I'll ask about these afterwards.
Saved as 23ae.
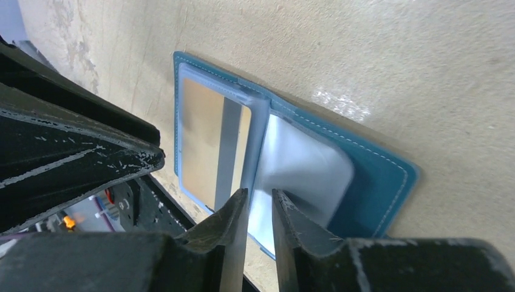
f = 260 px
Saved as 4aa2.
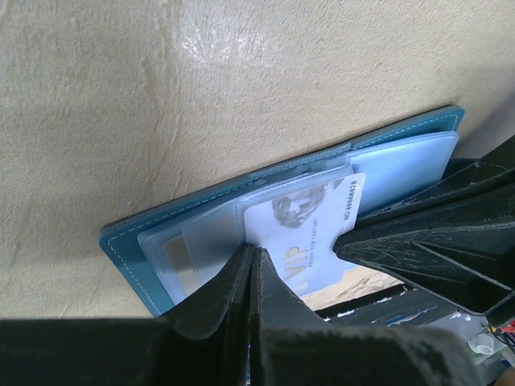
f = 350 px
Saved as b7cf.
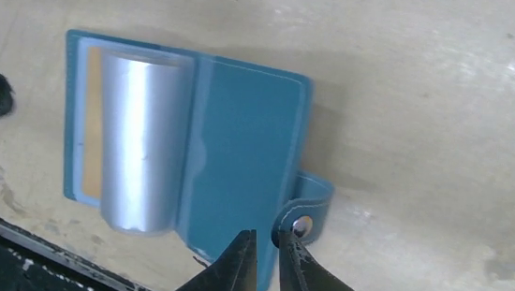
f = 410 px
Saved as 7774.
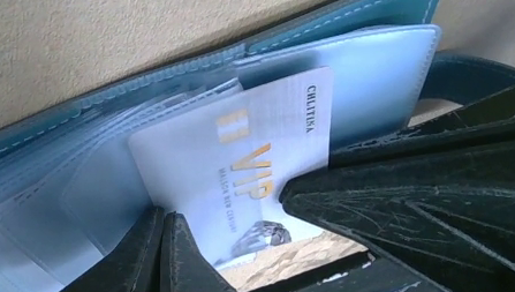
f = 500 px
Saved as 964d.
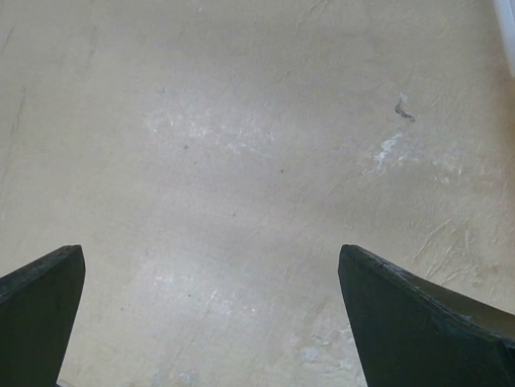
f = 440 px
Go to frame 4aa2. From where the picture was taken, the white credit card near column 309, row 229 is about 15.4 cm away.
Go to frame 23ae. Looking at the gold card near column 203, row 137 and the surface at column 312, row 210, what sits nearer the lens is the surface at column 312, row 210.
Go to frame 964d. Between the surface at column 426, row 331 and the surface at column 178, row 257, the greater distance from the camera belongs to the surface at column 178, row 257.
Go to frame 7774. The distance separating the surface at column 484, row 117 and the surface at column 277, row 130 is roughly 5.8 cm.
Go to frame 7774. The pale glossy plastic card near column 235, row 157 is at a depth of 14.0 cm.
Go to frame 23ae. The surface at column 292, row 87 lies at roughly 13.0 cm from the camera.
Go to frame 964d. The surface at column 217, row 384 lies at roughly 29.0 cm from the camera.
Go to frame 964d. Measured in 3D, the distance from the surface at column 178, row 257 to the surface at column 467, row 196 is 17.8 cm.
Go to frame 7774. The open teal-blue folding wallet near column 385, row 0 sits 13.2 cm from the camera.
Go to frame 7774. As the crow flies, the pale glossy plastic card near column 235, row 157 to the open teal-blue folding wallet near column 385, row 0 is 5.7 cm.
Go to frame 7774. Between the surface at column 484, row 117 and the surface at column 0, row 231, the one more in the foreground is the surface at column 0, row 231.
